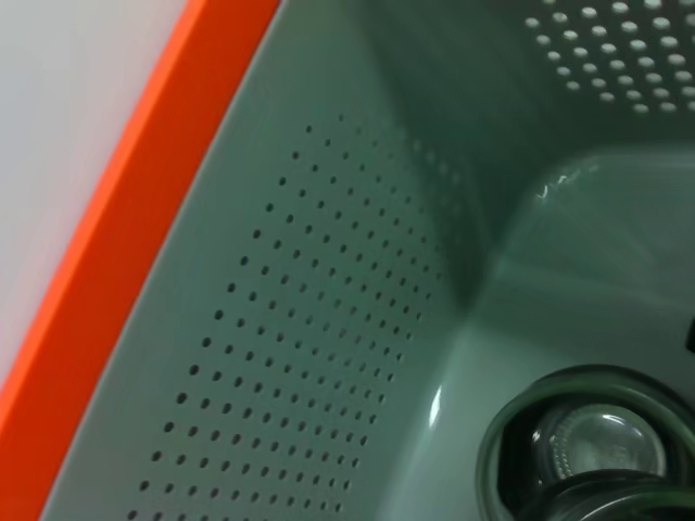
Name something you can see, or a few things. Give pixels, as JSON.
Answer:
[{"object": "teacup", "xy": [581, 457]}]

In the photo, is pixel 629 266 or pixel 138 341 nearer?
pixel 138 341

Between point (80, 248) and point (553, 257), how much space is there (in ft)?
0.669

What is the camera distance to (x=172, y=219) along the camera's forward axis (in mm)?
201

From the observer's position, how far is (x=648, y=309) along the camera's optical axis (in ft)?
0.881

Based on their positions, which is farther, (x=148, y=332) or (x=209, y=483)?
(x=209, y=483)

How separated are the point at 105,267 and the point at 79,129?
0.131 feet

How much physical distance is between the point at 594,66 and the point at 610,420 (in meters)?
0.132

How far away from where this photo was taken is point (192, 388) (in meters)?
0.222

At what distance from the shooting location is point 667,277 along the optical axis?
26.8 cm

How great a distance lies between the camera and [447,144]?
27.1 cm

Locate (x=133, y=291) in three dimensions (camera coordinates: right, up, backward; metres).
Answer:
(-0.062, -0.008, -0.199)

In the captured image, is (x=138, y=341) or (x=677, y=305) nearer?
(x=138, y=341)

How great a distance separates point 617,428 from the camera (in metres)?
0.252

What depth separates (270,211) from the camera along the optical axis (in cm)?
22.4

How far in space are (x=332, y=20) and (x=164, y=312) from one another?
10.9cm

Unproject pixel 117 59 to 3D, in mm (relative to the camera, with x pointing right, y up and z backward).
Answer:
(-64, 60, -192)

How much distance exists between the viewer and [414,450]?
1.028ft
